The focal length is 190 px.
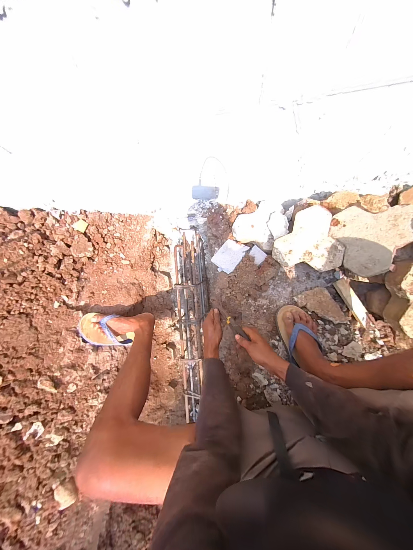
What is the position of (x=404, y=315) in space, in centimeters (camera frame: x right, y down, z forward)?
(51.6, 10.5, 49.1)

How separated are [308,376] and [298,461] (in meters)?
0.155

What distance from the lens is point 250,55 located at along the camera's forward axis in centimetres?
32.4

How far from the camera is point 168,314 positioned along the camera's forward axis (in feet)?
3.079

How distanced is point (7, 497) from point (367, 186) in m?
1.547

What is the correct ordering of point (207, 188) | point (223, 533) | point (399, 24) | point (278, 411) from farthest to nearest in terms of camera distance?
point (207, 188) → point (278, 411) → point (399, 24) → point (223, 533)

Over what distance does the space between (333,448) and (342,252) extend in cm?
46.4

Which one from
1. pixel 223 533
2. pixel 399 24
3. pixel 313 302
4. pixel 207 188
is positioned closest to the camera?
pixel 223 533

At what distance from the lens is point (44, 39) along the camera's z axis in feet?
0.925

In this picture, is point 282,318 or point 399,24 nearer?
point 399,24

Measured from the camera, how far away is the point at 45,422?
23.32 inches

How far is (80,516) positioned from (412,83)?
1419mm

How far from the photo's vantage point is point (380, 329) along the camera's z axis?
57.1 centimetres

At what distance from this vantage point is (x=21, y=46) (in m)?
0.287

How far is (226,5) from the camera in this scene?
27.4cm

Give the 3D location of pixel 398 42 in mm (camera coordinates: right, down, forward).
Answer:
(319, -387, 313)

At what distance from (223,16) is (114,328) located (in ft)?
2.712

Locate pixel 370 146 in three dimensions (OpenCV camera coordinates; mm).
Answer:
(471, -369, 541)

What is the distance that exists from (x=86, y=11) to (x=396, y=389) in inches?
29.83

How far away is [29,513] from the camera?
54.4 cm

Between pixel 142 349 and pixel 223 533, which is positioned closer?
pixel 223 533

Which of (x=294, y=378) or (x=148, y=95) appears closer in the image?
(x=148, y=95)

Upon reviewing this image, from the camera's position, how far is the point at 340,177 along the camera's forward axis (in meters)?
0.670
